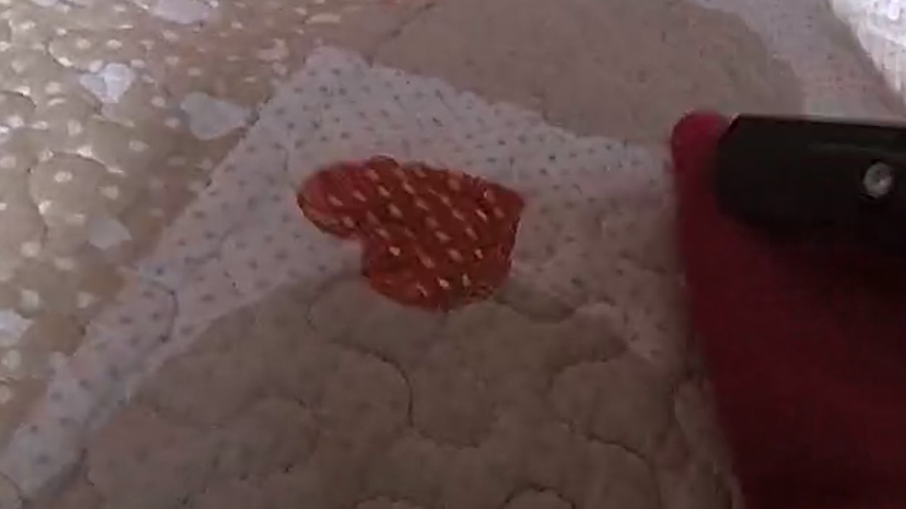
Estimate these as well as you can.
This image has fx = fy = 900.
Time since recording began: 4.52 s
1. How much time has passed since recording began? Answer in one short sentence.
4.52 s have passed since recording began.
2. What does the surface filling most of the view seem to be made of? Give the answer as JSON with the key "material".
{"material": "fabric"}
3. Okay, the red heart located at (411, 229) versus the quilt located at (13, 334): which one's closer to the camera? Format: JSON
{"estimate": "quilt"}
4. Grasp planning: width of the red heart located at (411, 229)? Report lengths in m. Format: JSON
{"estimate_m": 0.043}
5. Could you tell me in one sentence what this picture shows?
It shows a dimly lit quilt in beige and dotted white with a red, light-specked heart on it, and a red and black object reaching in from the right.
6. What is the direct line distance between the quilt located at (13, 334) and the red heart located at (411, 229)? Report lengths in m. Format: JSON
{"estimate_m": 0.078}
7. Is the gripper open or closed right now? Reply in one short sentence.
I can't tell, because only part of the gripper seems to be in view at the right edge.
